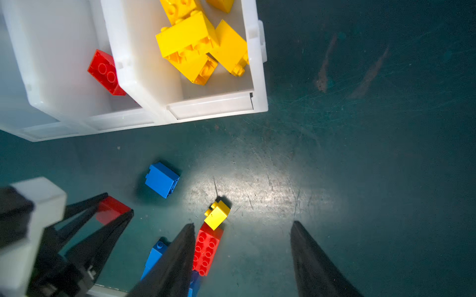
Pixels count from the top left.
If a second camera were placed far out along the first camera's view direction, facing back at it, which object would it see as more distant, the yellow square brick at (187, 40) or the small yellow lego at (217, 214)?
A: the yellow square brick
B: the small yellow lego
A: the yellow square brick
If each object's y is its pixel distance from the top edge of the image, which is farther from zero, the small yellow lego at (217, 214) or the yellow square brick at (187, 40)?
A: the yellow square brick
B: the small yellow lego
B: the small yellow lego
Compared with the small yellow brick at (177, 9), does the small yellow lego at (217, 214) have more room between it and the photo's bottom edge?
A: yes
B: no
B: no
